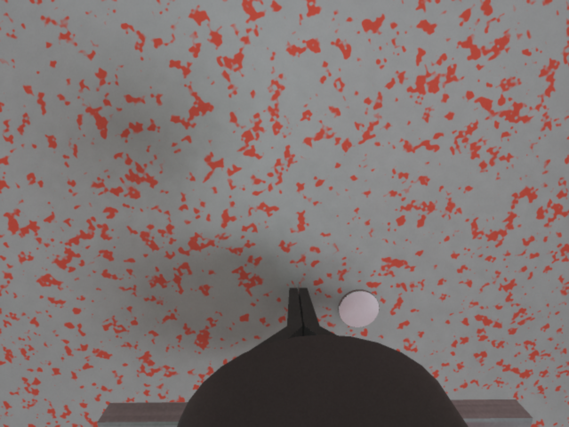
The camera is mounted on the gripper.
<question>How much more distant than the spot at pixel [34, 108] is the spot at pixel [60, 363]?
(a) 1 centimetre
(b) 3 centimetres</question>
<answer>b</answer>
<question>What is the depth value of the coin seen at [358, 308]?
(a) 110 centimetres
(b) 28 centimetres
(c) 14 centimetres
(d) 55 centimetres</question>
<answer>c</answer>
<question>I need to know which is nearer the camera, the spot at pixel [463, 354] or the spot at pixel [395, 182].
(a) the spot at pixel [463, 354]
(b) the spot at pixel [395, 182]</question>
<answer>b</answer>
